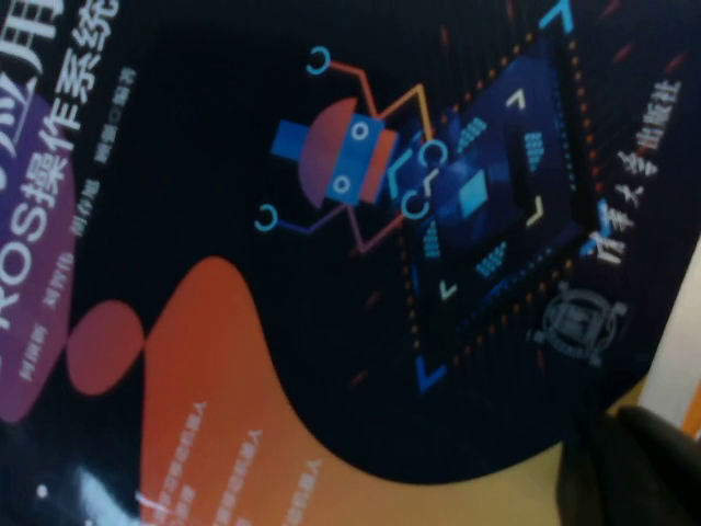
Report the depth value at point (650, 436). Use cm. Answer in JSON.
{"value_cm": 10.2}

Report the depth value at point (617, 422). Use cm. Answer in JSON.
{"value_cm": 10.7}

Report the depth value at point (596, 432). Use cm. Answer in JSON.
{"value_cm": 10.3}

Report the depth value at point (635, 491). Use cm. Answer in JSON.
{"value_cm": 8.7}

Report the depth value at point (640, 503). Use cm. Answer in JSON.
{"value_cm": 8.4}

Give the 3D distance separating point (640, 503) and point (617, 422). Use cm. Answer in JSON.
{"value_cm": 2.4}

Checking: how far is point (650, 436) from point (596, 432)? Use cm. Answer in JSON.
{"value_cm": 0.8}

